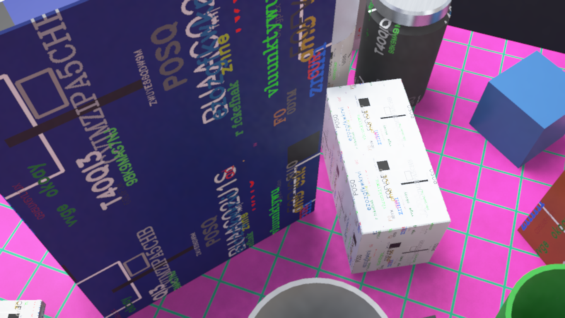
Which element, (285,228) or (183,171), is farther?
(285,228)

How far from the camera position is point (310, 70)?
31.7cm

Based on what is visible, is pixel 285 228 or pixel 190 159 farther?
pixel 285 228

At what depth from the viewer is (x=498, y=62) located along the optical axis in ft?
1.84

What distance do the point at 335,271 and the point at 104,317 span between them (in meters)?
0.17

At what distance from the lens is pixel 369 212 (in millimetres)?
391

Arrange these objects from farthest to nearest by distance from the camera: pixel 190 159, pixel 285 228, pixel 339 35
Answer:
pixel 285 228 → pixel 339 35 → pixel 190 159

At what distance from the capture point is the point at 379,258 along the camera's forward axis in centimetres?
42.5

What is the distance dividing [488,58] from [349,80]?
0.14 metres

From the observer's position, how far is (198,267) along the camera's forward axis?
0.43 m

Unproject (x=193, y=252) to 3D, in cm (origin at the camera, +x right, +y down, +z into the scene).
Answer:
(-6.2, 6.5, 40.5)

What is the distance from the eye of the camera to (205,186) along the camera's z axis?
34.7 cm

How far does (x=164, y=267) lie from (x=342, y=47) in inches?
7.97

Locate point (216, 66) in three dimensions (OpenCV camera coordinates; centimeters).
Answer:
(-3.1, -4.3, 27.1)

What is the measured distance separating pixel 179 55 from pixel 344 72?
227 mm

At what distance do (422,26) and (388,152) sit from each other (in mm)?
103

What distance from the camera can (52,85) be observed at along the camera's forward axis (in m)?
0.23

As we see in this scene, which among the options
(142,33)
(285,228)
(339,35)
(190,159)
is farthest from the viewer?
(285,228)

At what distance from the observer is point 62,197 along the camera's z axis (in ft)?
0.92

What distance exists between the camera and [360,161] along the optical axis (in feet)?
1.36

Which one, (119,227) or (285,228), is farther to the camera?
(285,228)

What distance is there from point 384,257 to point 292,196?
81mm

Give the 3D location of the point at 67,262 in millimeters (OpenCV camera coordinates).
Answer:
(-121, 58, 325)
